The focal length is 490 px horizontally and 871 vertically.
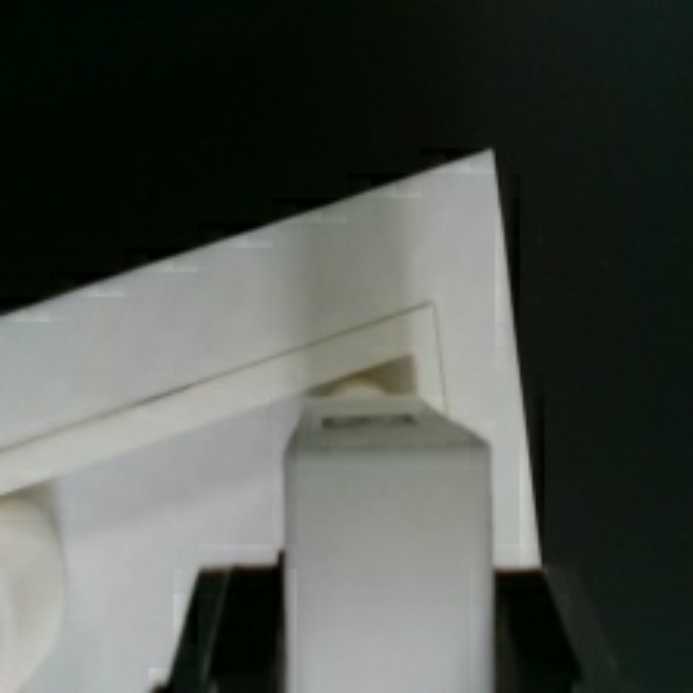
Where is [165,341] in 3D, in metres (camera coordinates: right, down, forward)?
(-0.052, 0.000, 0.136)

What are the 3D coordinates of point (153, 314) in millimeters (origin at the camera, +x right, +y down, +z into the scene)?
(-55, -4, 135)

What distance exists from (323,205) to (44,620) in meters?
0.11

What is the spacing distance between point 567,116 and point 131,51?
144mm

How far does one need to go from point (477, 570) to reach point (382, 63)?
0.12m

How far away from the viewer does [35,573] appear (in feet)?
0.49

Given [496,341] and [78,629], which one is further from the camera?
[78,629]

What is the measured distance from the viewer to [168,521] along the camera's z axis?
0.16 m

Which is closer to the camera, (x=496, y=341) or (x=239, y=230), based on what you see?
(x=496, y=341)

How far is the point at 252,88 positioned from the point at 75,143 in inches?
2.31

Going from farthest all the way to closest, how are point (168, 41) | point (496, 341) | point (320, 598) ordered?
point (168, 41)
point (496, 341)
point (320, 598)

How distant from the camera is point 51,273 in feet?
0.53

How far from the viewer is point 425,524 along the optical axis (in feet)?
0.23

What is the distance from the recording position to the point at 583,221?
0.16m

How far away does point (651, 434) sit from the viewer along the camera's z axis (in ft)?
0.53

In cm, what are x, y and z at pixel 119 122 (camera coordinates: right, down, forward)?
(-7.6, -4.0, 16.1)

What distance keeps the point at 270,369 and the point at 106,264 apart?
0.07 m

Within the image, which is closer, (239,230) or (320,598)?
(320,598)

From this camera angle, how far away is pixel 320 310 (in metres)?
0.14

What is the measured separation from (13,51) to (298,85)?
3.70 inches

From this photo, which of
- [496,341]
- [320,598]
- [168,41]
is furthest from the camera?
[168,41]

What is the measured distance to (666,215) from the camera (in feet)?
0.53

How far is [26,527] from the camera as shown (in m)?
0.15
